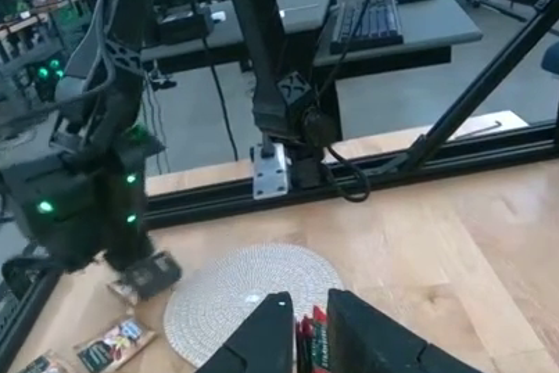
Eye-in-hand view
quick check: the disc seen at column 233, row 296 left or right of the tool tip
left
How far is the disc seen at column 233, row 296 from me, looking through this camera? Measure in centimeters. Round it.
around 51 cm
